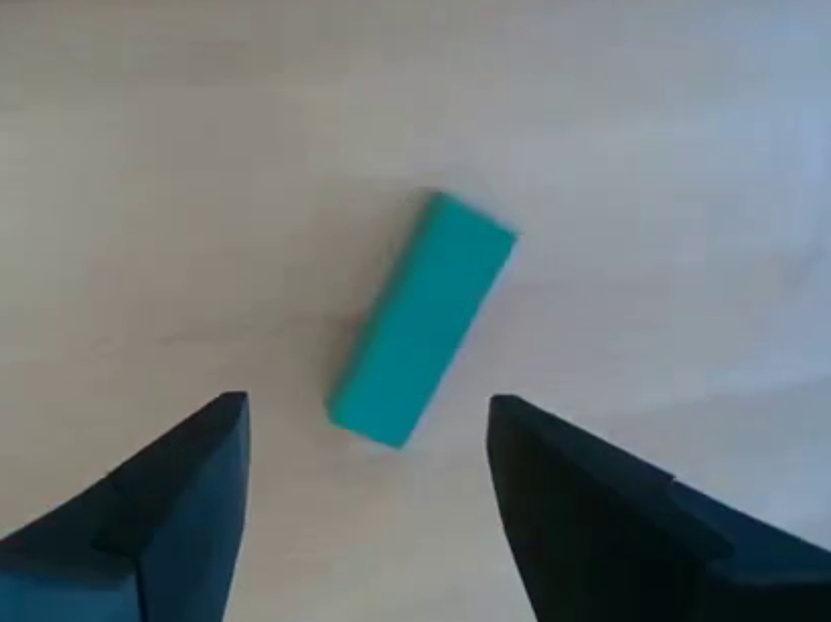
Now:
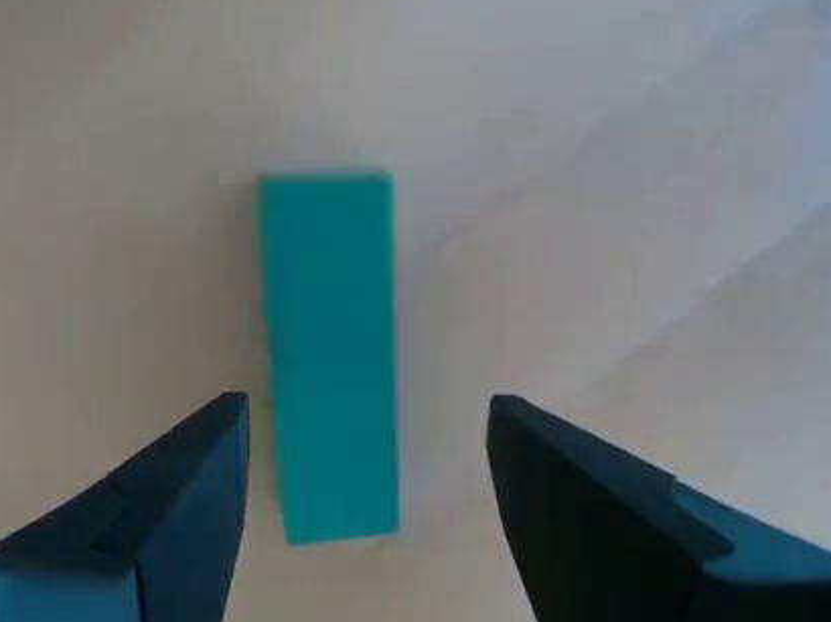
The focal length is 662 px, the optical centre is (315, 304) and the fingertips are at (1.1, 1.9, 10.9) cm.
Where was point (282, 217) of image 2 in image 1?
[439, 227]
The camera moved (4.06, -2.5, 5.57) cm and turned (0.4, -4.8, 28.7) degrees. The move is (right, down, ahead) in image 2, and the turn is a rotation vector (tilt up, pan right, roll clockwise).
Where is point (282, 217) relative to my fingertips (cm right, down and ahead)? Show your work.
Match in image 1: (439, 227)
Lens distortion: small
Corrected for the turn = (439, 227) rotated by (-0.4, 4.8, -28.7) degrees = (443, 166)
Disparity in x = 443 - 282 = 161 px
Pixels from centre = 443 - 315 = 128 px
Depth = (focal length * move right - pixels from centre * move ahead) / disparity = (662 * 4.06 - 128 * 5.57) / 161 = (2687.72 - 712.96) / 161 = 1974.76 / 161 = 12.3 cm
Right of the camera = (x - centre x) * depth / focal length = (282 - 315) * 12.3 / 662 = -0.6 cm
Down from the camera = (y - centre y) * depth / focal length = (217 - 304) * 12.3 / 662 = -1.6 cm
From the fingertips = (right, down, depth) - fingertips = (-0.6, -1.6, 12.3) - (1.1, 1.9, 10.9) = (-1.7, -3.5, 1.4) cm
Between the fingers? no
